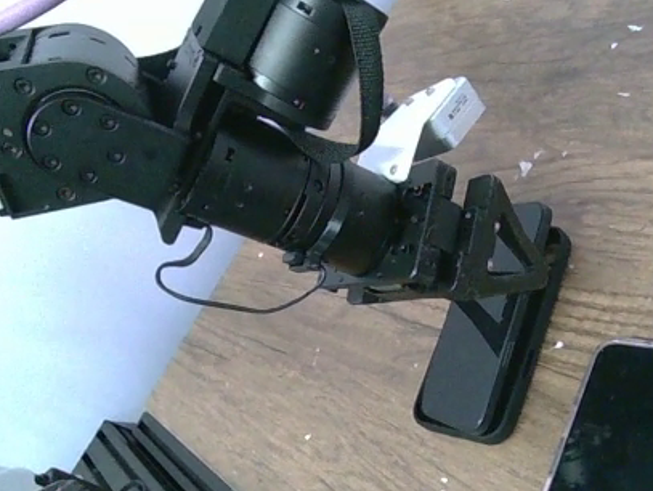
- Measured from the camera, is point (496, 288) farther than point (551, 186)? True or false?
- false
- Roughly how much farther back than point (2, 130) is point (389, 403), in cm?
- around 19.4cm
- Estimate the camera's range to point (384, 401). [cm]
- around 44.6cm
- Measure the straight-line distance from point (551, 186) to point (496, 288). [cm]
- around 15.8cm
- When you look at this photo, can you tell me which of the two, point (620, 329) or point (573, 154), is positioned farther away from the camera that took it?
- point (573, 154)
